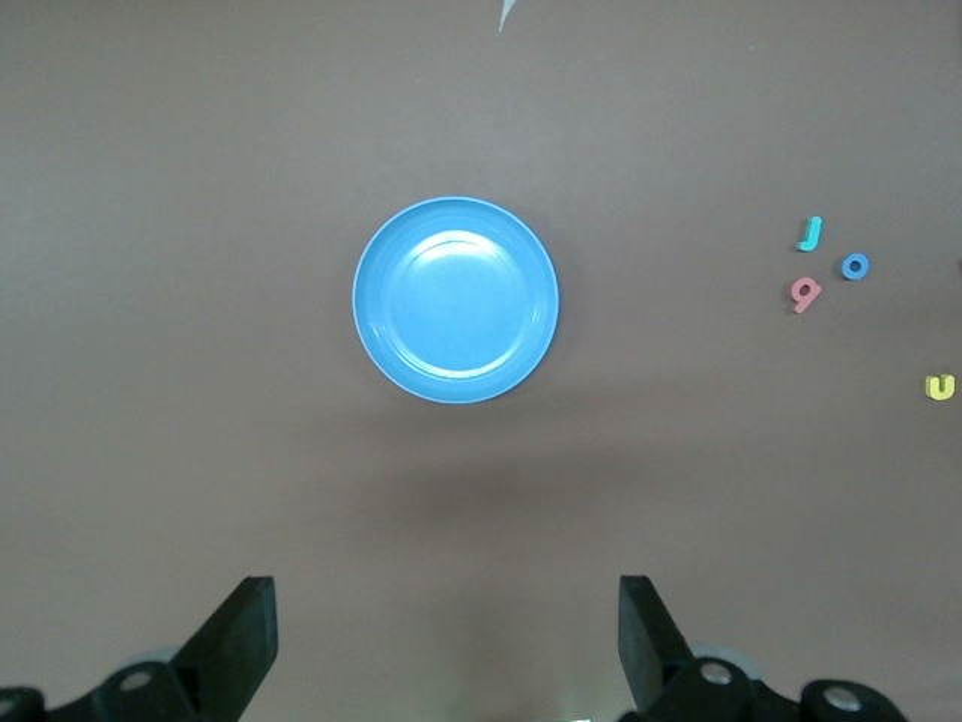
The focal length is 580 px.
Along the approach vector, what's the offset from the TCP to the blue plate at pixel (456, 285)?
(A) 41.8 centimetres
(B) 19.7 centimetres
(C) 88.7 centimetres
A
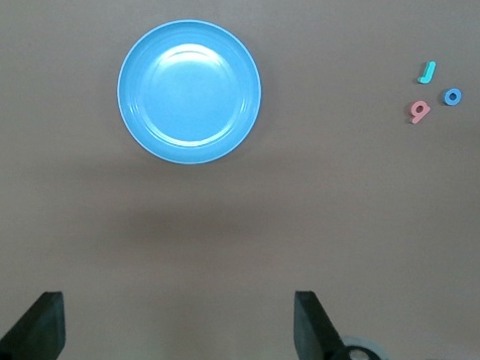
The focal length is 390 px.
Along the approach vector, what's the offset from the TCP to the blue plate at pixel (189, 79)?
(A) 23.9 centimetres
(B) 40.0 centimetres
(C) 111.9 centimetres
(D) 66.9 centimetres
B
